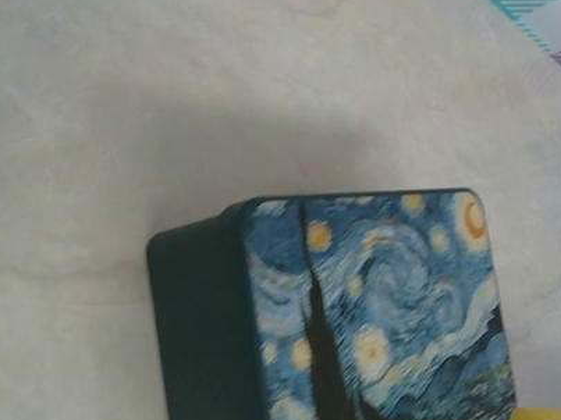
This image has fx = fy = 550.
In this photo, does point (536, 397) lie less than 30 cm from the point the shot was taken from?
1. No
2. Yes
1. No
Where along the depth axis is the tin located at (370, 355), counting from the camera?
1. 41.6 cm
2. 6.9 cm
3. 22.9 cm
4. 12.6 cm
3. 22.9 cm
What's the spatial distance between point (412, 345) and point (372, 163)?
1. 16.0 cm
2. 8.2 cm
1. 16.0 cm
